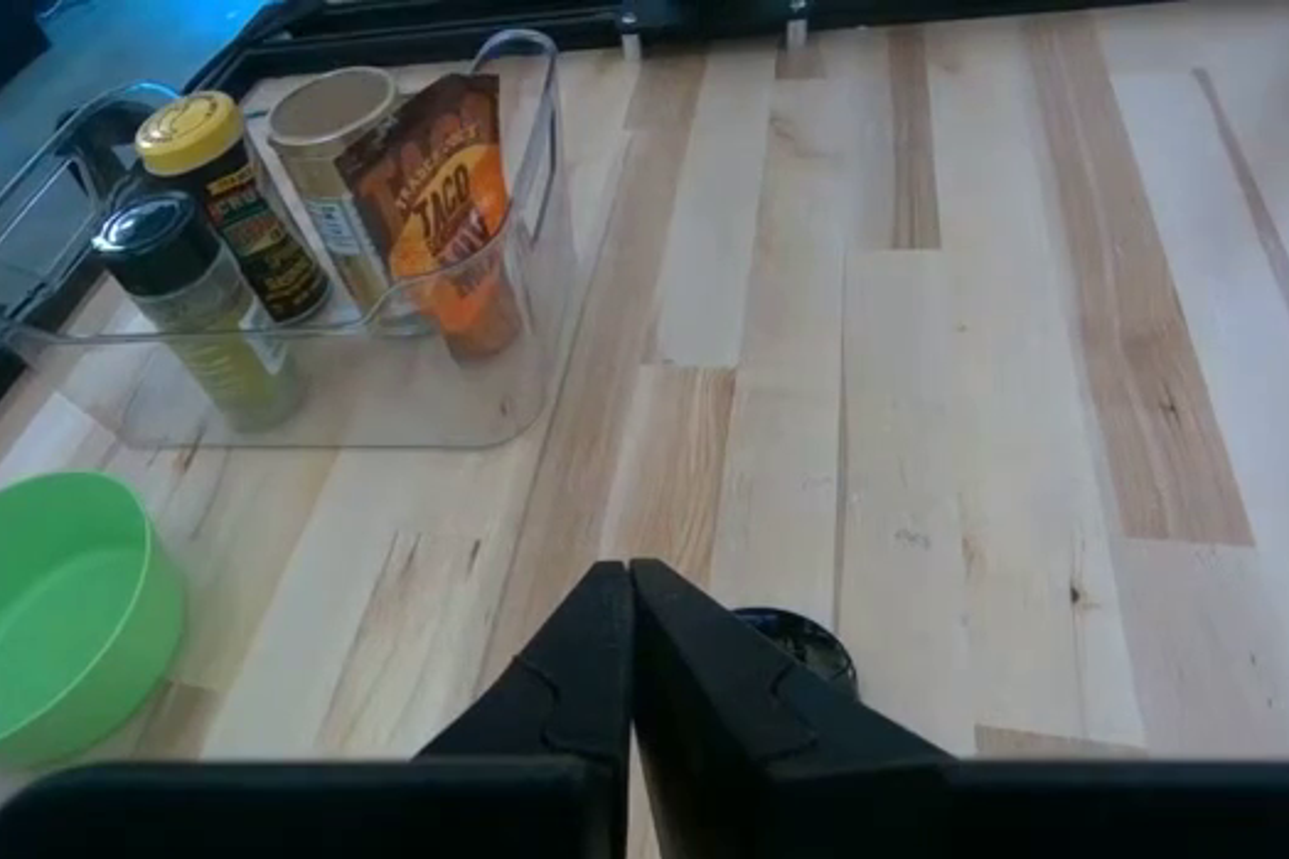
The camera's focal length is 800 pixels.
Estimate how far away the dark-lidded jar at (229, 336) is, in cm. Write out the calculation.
Real size ~ 10.7 cm
Opposite edges: (124, 202), (289, 413)
Apparent size = sqrt((289 - 124)**2 + (413 - 202)**2) = 268 px
Depth = focal length * real size / apparent size = 800 * 10.7 / 268 = 31.9 cm
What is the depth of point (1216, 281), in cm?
33.0
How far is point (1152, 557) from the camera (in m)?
0.27
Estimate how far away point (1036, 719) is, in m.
0.24
